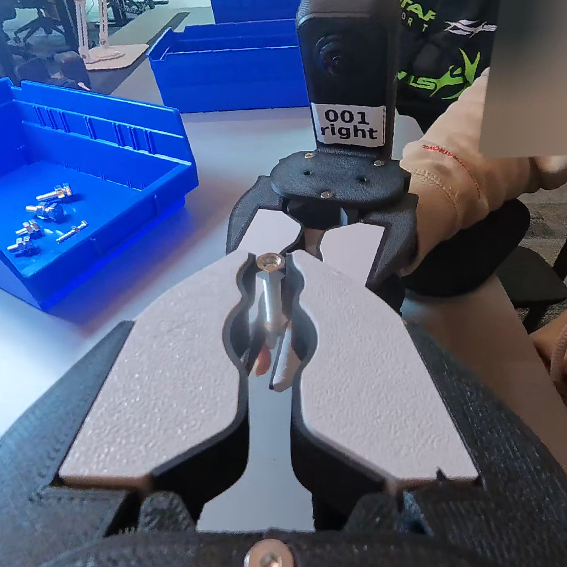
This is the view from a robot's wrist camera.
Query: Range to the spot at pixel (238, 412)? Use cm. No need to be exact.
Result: 7 centimetres.
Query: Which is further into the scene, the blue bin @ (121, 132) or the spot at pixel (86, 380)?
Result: The blue bin @ (121, 132).
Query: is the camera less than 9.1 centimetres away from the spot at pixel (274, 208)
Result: No.
